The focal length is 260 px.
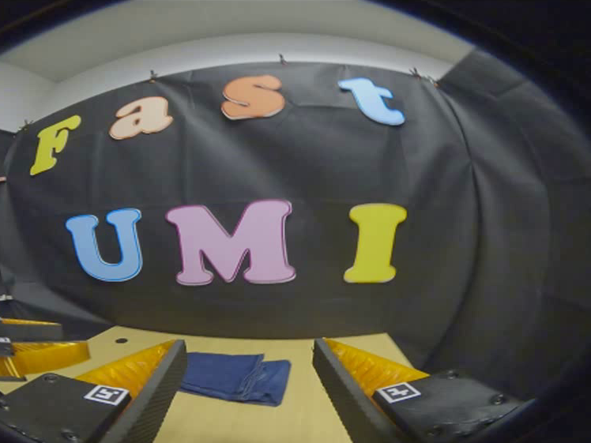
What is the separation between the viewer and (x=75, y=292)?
621 mm

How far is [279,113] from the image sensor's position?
0.733 meters

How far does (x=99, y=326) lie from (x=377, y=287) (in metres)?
1.024

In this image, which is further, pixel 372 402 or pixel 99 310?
pixel 99 310

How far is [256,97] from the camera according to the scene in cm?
73.3

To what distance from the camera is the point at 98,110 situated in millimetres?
653

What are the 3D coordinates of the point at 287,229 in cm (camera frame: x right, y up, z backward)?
(-2.2, -2.7, -75.3)

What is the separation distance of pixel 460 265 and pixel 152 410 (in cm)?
94.9

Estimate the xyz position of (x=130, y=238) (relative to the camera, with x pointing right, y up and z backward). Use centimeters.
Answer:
(-53.0, -5.4, -69.1)

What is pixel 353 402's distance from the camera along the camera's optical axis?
0.076 metres

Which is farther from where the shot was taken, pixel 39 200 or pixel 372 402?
pixel 39 200

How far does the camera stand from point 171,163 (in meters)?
0.720

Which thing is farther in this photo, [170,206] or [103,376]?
[170,206]

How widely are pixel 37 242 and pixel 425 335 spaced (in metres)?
1.520

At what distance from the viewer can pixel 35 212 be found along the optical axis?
53.4cm

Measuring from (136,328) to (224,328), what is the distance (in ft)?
1.172

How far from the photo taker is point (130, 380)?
0.230ft

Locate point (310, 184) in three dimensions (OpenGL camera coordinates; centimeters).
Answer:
(4.6, 12.6, -74.9)

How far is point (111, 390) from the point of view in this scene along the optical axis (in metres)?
0.052

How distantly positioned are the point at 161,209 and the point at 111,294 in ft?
1.313

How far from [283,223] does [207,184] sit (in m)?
0.269
